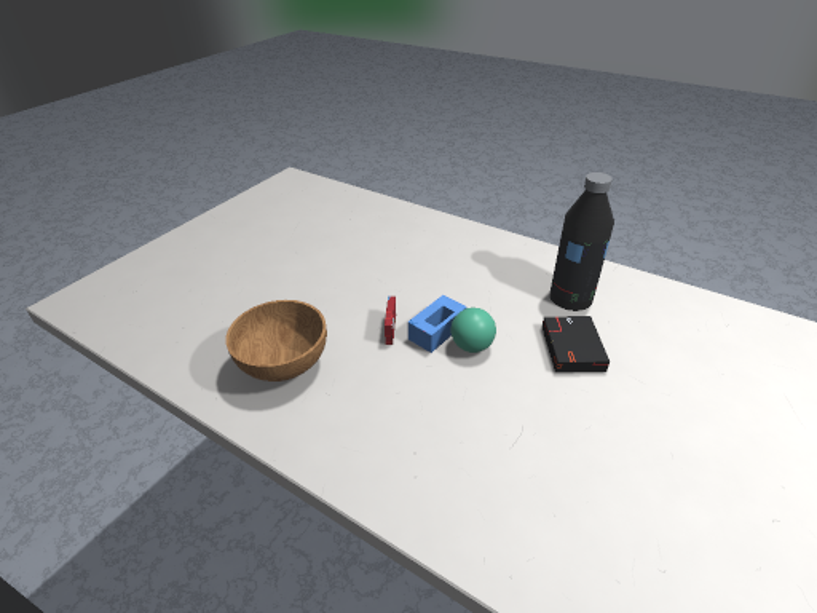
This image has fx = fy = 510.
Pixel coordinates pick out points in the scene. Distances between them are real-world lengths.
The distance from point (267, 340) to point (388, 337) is 156 mm.
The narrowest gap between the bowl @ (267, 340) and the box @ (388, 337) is 72 mm.
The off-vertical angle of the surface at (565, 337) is 90°.
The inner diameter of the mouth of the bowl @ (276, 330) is 110 mm.
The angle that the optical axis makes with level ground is 40°.
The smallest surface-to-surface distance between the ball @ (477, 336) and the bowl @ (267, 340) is 154 mm.
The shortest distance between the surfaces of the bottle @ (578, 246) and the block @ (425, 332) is 135 mm.
